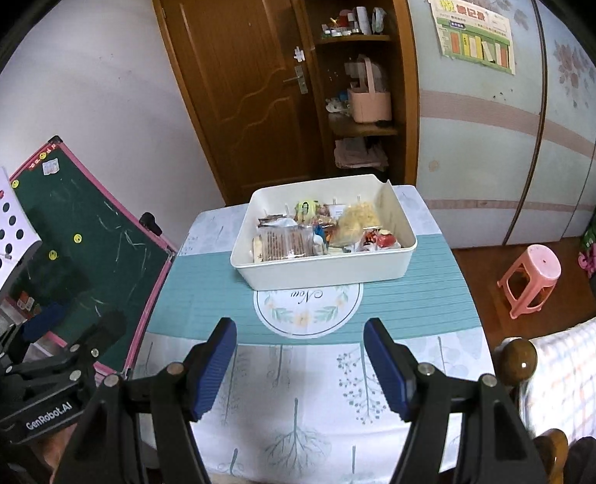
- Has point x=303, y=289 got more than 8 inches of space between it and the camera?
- yes
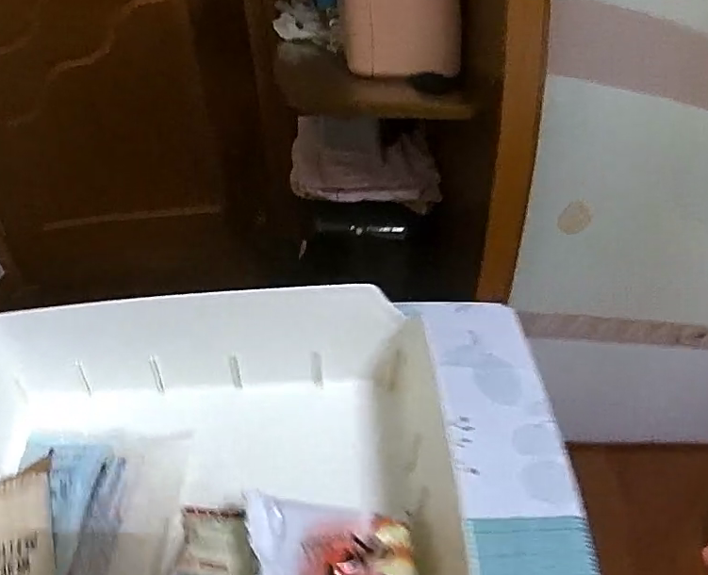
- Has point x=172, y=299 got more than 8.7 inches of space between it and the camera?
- yes
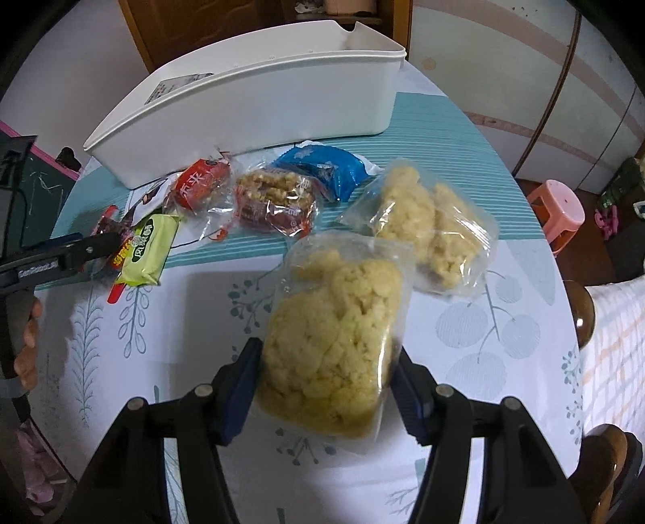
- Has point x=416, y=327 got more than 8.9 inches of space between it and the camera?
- no
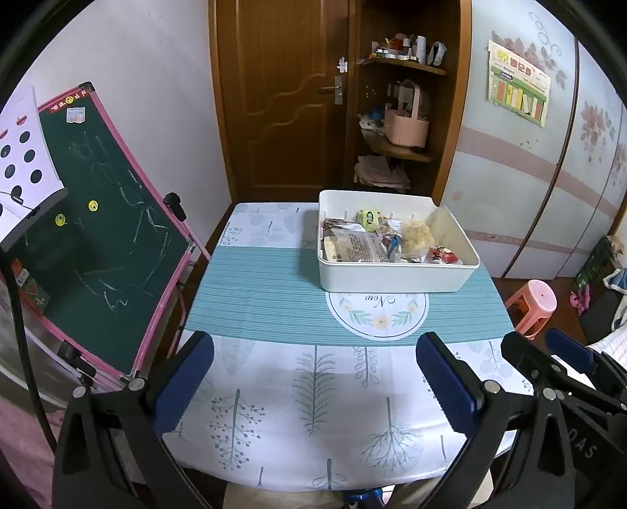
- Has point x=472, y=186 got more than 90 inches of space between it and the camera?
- no
